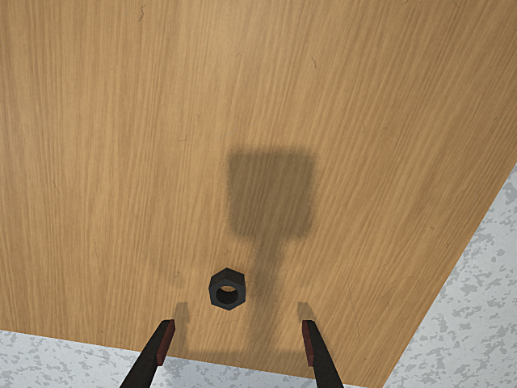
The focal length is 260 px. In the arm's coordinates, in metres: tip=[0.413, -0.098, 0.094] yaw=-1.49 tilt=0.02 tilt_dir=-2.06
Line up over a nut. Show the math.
Nut: at (225, 296)
Where the gripper would land: (240, 303)
Error right in the image ≈ -0.009 m
Error up in the image ≈ 0.000 m
Image right, in the arm's axes = (cos(yaw), sin(yaw)) = (cos(-1.49), sin(-1.49)) = (0.081, -0.997)
Image up, in the arm's axes = (-sin(yaw), cos(yaw)) = (0.997, 0.081)
Move = error right × image right + error up × image up = -0.009 × (0.081, -0.997) + 0.000 × (0.997, 0.081) = (-0.001, 0.009) m
Target = tip + move = (0.413, -0.098) + (-0.001, 0.009) = (0.412, -0.089) m
Length of the move = √((-0.001)² + 0.009²) = 0.009 m
Lined up already (within 0.02 m)? 0.009 < 0.02, so yes
